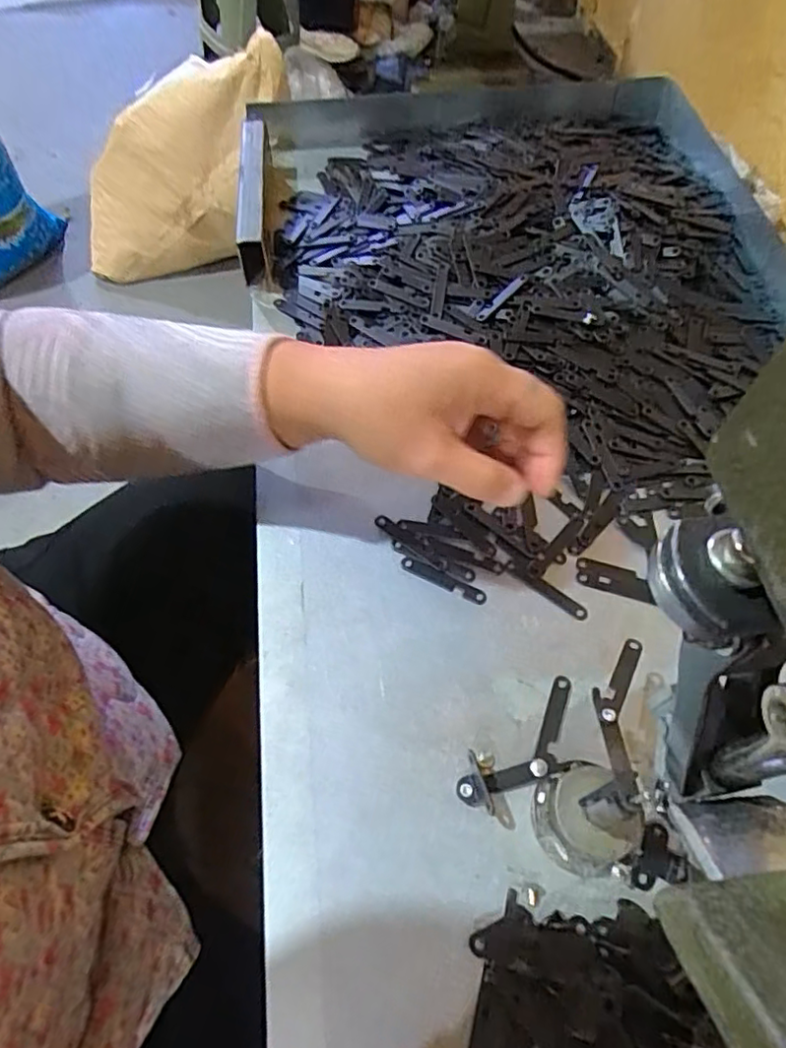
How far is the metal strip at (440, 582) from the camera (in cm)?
35.1
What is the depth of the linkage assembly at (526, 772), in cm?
30.0
